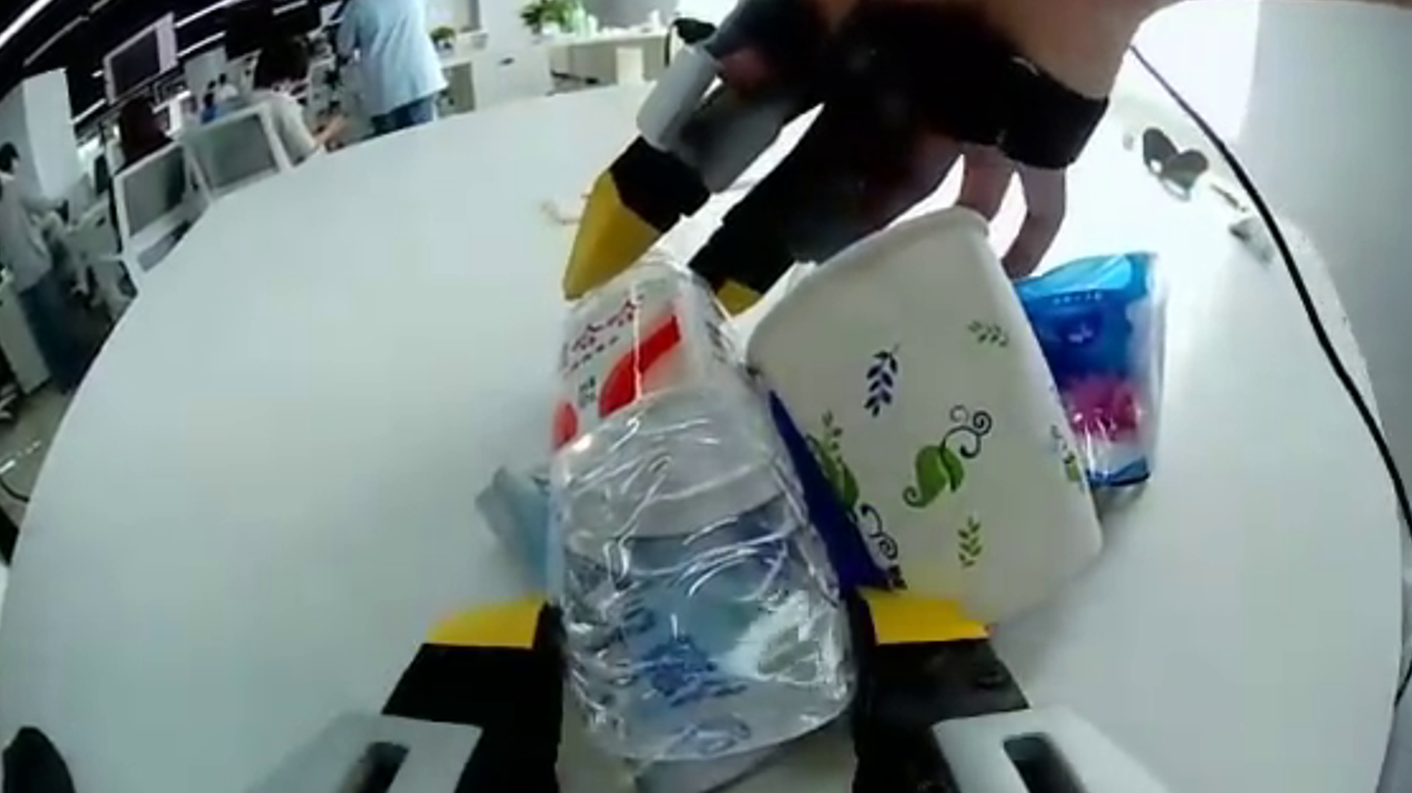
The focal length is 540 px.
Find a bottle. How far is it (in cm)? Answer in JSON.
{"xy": [706, 647], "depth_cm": 8.6}
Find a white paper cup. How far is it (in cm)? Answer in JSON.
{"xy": [898, 355], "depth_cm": 9.9}
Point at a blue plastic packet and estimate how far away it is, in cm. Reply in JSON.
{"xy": [1096, 307], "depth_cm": 12.4}
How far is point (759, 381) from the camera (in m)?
0.12
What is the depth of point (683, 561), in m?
0.09
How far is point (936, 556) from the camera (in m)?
0.09
